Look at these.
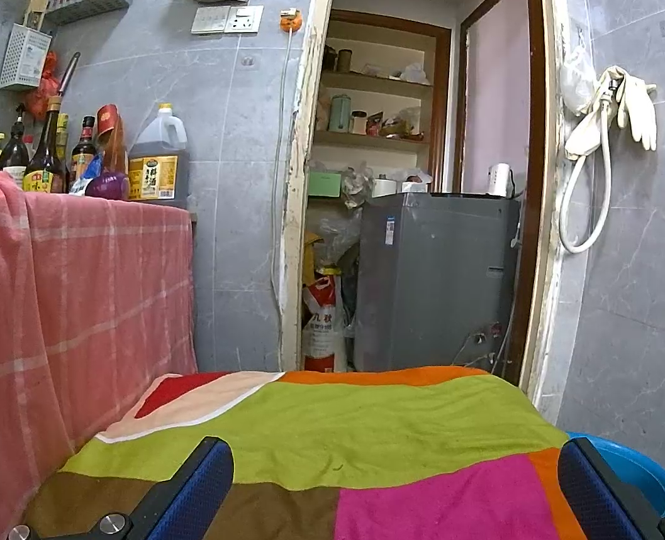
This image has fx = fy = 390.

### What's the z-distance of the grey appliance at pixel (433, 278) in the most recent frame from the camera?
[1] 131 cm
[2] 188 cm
[1]

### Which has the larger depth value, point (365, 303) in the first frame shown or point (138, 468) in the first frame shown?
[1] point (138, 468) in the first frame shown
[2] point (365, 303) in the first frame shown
[2]

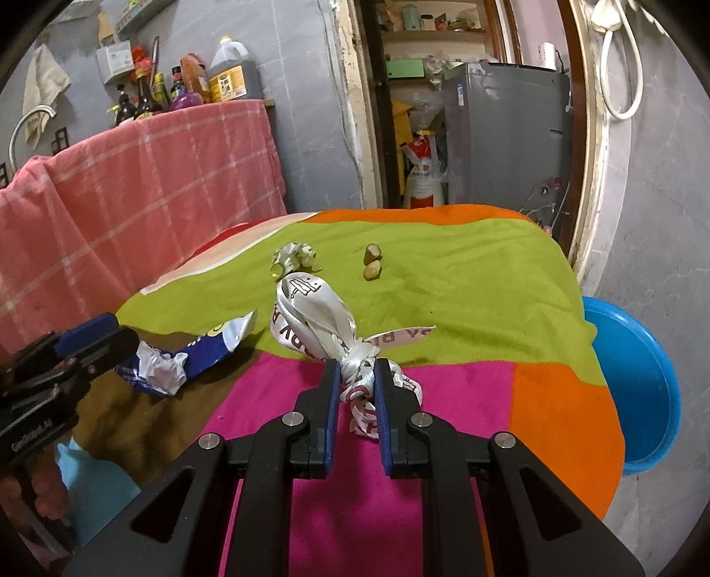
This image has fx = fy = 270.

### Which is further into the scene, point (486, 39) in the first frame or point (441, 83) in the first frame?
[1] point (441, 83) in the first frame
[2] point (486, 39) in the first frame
[1]

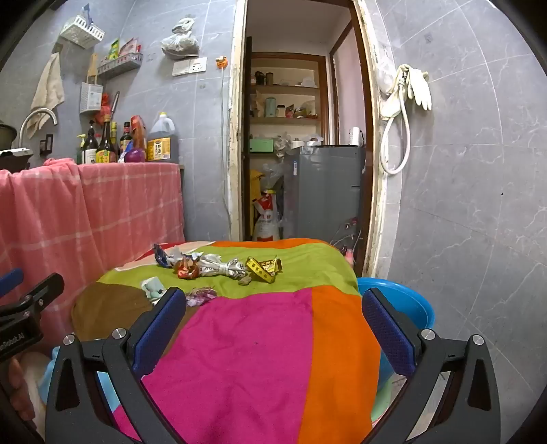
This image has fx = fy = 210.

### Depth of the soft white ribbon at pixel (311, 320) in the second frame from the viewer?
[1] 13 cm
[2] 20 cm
[1]

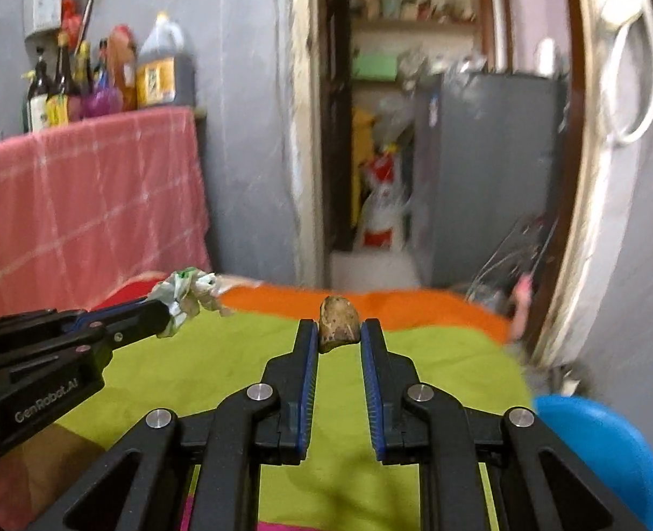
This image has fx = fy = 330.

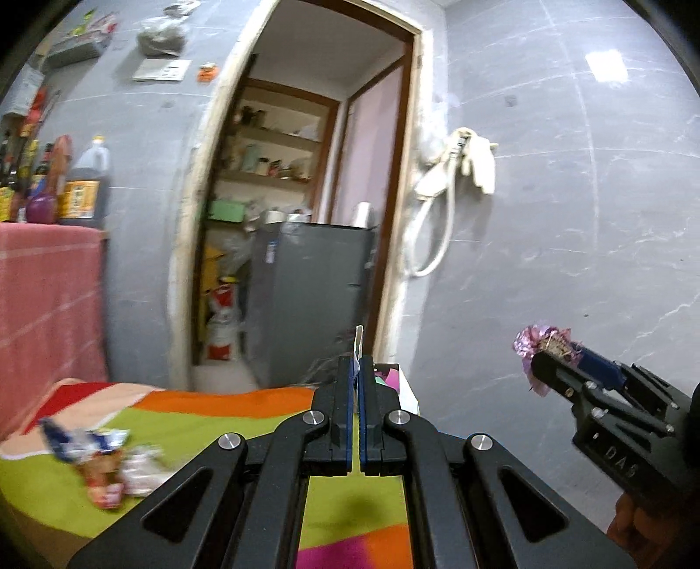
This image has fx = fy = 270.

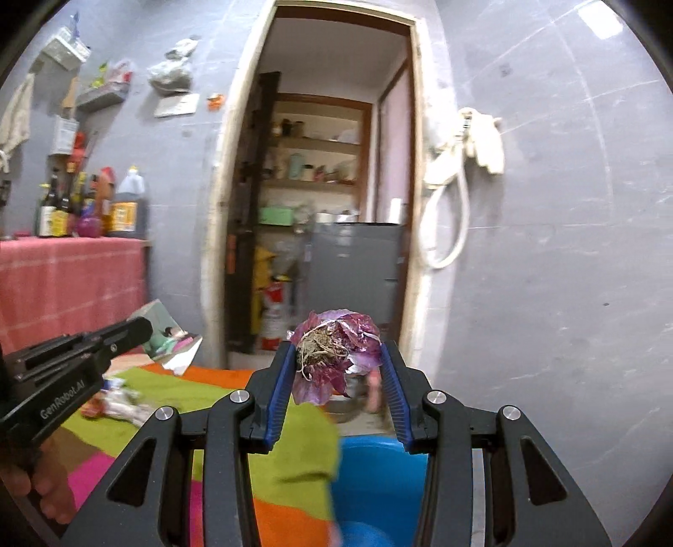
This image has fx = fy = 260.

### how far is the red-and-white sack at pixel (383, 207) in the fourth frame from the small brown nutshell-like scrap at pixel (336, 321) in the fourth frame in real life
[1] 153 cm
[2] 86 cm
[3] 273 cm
[1]

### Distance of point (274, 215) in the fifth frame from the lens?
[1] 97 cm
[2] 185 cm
[2]

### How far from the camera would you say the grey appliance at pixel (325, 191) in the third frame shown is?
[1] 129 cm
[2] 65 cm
[1]

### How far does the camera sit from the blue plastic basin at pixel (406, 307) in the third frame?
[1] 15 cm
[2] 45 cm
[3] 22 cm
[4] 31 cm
[2]

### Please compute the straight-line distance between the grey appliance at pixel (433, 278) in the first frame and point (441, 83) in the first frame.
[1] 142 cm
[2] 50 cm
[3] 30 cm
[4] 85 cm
[1]

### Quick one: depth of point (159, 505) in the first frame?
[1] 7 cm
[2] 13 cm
[1]

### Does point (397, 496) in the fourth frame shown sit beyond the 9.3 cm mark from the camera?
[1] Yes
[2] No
[1]

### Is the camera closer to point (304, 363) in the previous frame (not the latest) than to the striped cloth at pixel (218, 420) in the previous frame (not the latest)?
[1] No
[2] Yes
[1]

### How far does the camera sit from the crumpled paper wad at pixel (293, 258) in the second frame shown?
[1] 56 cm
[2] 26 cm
[2]

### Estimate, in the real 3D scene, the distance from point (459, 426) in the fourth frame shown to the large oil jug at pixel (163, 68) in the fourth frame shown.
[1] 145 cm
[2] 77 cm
[2]

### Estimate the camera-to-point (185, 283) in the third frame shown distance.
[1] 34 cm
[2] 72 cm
[1]

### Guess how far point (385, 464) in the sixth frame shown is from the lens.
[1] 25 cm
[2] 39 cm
[2]

